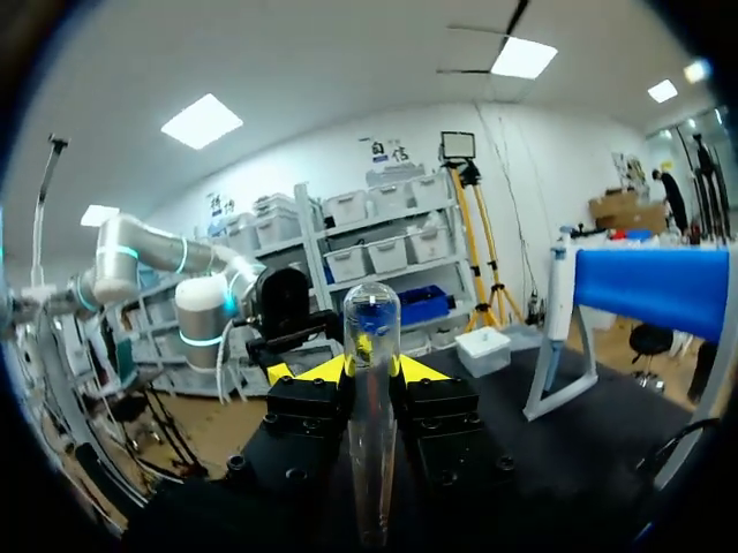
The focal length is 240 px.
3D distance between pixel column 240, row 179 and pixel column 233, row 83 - 1.32 m
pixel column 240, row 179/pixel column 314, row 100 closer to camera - Pixel column 314, row 100
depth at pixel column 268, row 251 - 1.86 m
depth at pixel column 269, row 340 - 0.27 m
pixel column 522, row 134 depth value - 2.20 m
